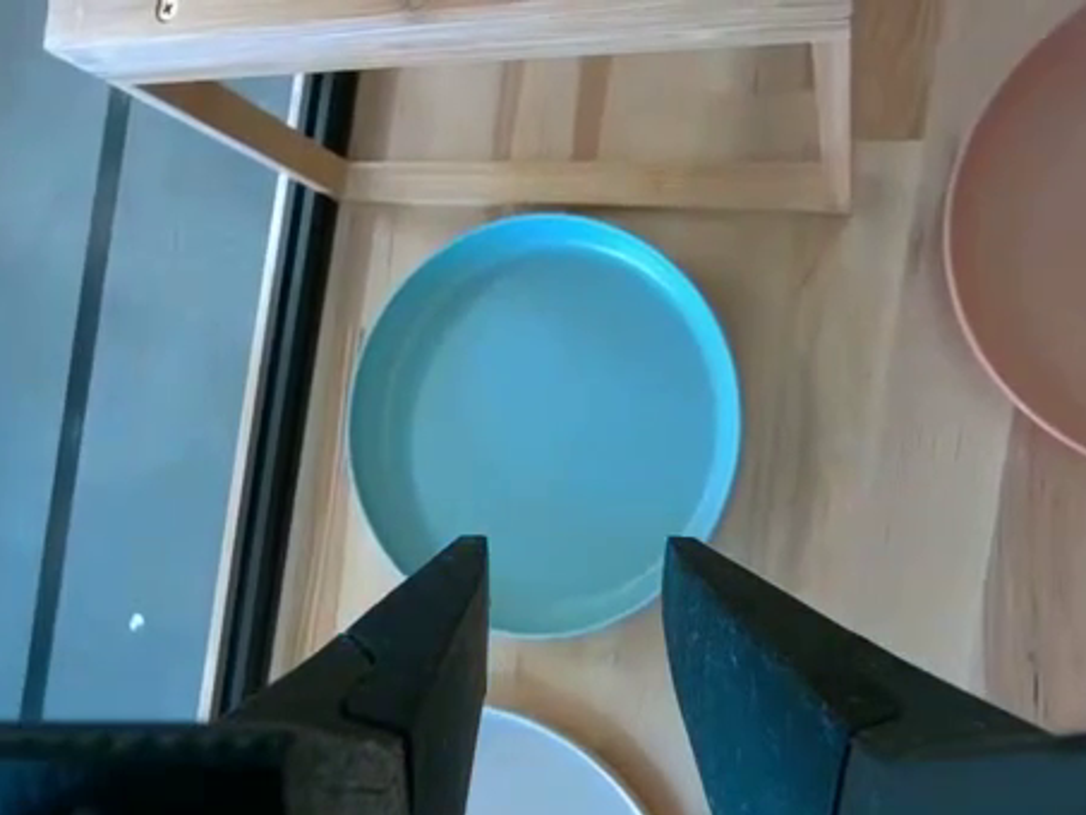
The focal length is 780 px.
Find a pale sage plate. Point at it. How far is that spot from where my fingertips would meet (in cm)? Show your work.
Where the fingertips would meet: pixel (587, 574), depth ≈ 11.0 cm
Pale sage plate: pixel (543, 420), depth ≈ 36.0 cm
Forward = object depth − fingertip depth = 36.0 − 11.0 = 25.0 cm
Right of the fingertips ≈ 0.2 cm
Down from the fingertips ≈ -2.7 cm
Distance = √(forward² + right² + down²) = √(25.0² + 0.2² + (-2.7)²) = 25.1 cm
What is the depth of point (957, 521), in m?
0.290
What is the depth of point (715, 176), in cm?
33.1
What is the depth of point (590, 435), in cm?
35.0
